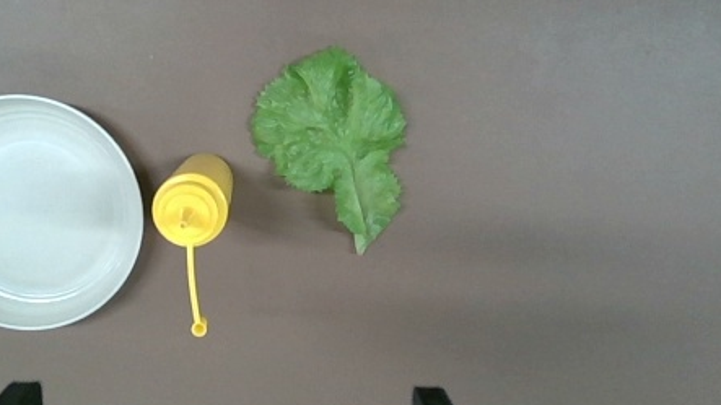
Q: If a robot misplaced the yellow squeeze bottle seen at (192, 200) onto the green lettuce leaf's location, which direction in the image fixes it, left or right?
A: Left
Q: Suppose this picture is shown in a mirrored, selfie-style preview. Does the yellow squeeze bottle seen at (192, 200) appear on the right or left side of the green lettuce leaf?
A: Right
